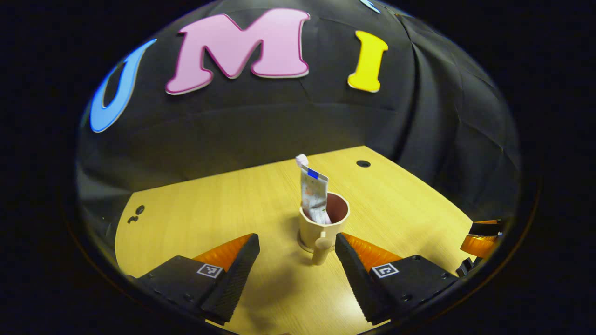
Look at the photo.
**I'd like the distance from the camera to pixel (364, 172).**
17.1 in

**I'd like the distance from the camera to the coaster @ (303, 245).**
9.4 in

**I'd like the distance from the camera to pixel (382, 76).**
15.2 in

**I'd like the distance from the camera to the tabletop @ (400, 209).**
11.6 in

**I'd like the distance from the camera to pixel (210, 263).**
2.9 in

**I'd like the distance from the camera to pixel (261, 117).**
14.3 in

